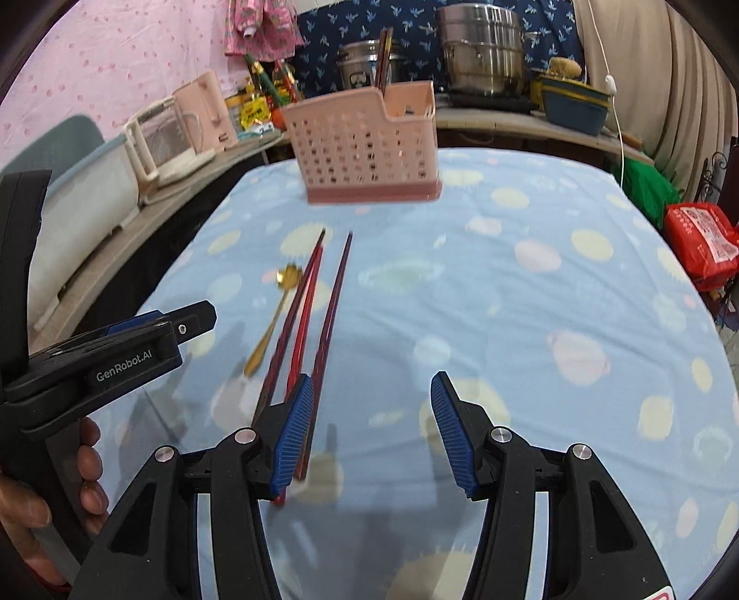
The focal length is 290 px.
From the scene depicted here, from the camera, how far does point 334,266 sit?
0.270m

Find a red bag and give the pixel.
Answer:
(702, 245)

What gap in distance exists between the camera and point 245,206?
0.435 meters

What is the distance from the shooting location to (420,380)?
0.578 ft

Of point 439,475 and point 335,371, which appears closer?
point 439,475

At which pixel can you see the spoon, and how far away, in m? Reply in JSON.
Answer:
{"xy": [273, 323], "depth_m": 0.233}

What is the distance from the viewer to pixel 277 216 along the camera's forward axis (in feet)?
1.229

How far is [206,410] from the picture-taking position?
183 millimetres

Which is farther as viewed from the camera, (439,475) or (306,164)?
(306,164)

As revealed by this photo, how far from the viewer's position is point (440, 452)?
0.466 feet

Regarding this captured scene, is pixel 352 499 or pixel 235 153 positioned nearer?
pixel 352 499

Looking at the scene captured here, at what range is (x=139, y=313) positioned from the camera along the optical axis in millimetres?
292

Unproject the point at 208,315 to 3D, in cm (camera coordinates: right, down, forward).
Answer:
(-10.1, 0.3, 15.7)

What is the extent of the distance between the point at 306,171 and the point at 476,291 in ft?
0.919

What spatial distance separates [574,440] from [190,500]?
188 mm

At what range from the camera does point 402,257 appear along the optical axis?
262 mm

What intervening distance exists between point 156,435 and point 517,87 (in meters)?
1.101

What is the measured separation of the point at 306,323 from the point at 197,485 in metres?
0.170

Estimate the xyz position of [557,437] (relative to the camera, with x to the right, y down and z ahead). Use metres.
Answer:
(0.109, 0.074, 0.130)
